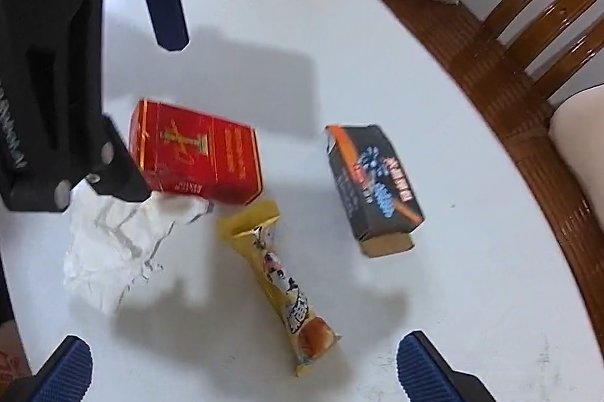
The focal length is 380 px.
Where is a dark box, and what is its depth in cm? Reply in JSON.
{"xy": [383, 210], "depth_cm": 25.8}
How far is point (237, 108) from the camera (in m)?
0.30
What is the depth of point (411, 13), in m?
0.81
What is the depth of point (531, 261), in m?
0.30
